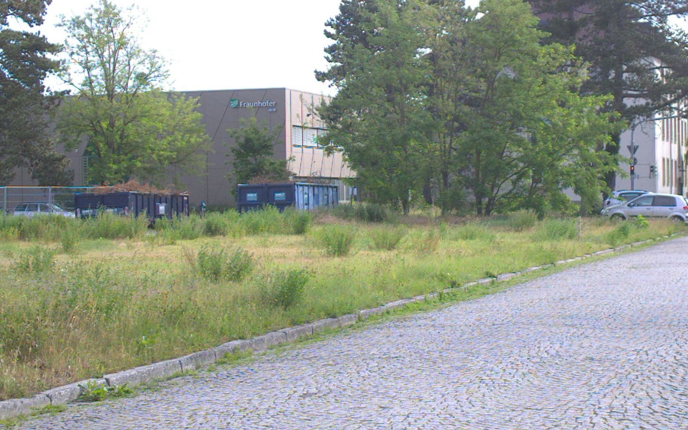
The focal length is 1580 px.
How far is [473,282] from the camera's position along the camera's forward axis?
2596cm

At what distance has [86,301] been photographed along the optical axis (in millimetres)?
15351

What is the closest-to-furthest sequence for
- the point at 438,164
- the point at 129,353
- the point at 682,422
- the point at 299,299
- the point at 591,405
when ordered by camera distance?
the point at 682,422 → the point at 591,405 → the point at 129,353 → the point at 299,299 → the point at 438,164

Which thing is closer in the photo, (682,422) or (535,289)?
(682,422)

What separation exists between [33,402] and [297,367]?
3196mm

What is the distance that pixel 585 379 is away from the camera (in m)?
13.3

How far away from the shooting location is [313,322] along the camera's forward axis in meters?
18.7

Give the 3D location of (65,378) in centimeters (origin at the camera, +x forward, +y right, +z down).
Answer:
(1305, -231, 135)

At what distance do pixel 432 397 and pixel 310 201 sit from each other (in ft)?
166

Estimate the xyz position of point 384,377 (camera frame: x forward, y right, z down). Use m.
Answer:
(13.55, 0.35, 1.39)

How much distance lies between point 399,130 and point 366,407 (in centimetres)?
5448

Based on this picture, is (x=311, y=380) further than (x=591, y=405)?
Yes

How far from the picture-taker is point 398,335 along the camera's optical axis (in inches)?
703

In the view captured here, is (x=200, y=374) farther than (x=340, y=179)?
No

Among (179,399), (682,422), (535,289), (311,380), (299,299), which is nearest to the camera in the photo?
(682,422)

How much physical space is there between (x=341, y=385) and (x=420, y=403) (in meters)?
1.36

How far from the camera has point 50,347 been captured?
13930mm

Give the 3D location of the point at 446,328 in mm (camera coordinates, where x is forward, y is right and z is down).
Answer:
(18802, 1224, 1338)

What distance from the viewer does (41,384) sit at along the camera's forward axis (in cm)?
1259

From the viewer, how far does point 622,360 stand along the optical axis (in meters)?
14.6

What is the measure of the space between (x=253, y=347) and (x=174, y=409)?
4498 millimetres

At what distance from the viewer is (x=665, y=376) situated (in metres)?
13.4

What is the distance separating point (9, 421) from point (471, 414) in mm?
3363
